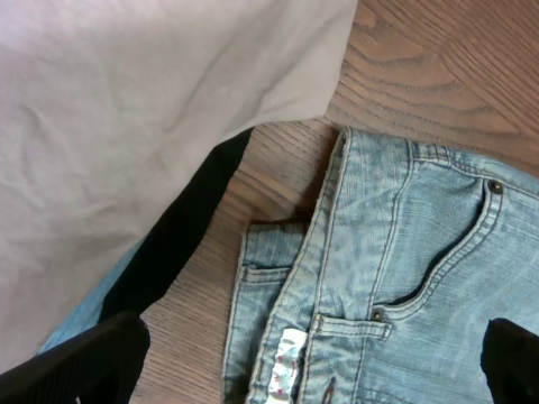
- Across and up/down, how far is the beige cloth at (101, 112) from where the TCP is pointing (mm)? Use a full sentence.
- Lining up the fingers on the beige cloth at (101, 112) means moving them 101 mm left and 35 mm up.
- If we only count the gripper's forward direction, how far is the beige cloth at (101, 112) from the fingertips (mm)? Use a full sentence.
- To be level with the beige cloth at (101, 112), the gripper must still advance 103 mm.
